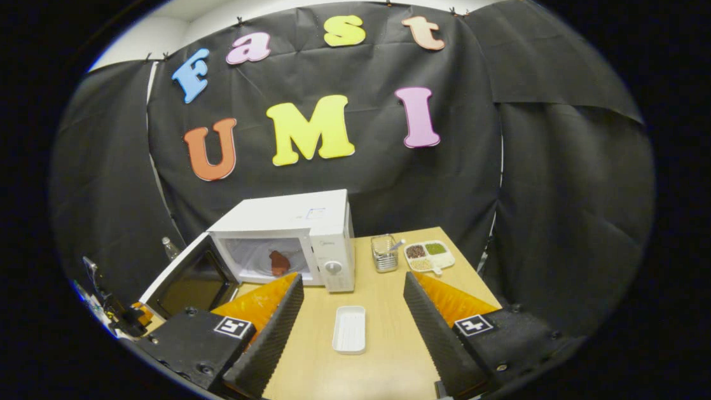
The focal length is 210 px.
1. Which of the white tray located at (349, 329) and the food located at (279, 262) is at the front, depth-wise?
That's the white tray.
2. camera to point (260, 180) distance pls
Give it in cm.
It's roughly 85.7 centimetres from the lens.
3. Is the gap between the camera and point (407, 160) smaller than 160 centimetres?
yes
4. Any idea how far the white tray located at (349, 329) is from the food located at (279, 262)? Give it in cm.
Around 35.2 centimetres, point to point.
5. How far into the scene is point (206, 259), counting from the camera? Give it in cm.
Close to 45.1 centimetres.
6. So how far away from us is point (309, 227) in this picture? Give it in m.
About 0.486 metres from the camera.
